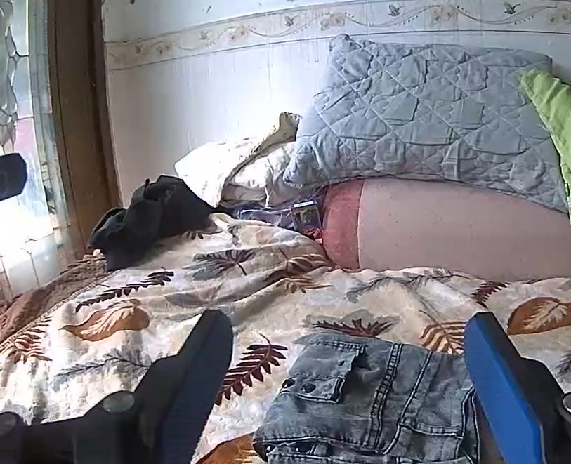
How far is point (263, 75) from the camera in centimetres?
121.8

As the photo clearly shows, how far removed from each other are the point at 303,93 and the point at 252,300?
680 millimetres

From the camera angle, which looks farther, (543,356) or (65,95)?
(65,95)

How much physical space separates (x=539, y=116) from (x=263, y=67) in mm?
793

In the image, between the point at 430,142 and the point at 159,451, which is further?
the point at 430,142

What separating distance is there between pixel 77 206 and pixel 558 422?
1.510 metres

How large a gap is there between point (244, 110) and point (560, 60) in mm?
912

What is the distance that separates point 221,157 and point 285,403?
0.731 metres

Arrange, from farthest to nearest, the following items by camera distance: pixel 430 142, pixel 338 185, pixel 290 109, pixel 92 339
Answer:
1. pixel 290 109
2. pixel 338 185
3. pixel 430 142
4. pixel 92 339

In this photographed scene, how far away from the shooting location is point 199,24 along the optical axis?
4.130ft

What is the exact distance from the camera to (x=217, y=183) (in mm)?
1015

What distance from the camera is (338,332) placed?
0.662m

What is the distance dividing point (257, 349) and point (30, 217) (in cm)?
98.0

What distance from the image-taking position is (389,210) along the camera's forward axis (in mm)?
872

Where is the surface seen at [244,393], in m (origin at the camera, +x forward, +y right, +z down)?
(0.540, -0.058, 0.212)

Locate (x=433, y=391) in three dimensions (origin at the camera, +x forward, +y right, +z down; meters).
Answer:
(0.450, 0.164, 0.186)

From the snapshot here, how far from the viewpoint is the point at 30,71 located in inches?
43.83

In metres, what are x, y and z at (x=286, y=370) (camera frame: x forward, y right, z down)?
(0.581, -0.002, 0.192)

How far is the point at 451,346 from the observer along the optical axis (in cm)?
57.6

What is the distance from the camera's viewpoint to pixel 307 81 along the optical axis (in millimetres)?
1162

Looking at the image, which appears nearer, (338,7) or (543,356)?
(543,356)

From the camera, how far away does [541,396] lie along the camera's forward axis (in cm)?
7.9

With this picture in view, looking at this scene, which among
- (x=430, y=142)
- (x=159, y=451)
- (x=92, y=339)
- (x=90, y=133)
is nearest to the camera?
(x=159, y=451)
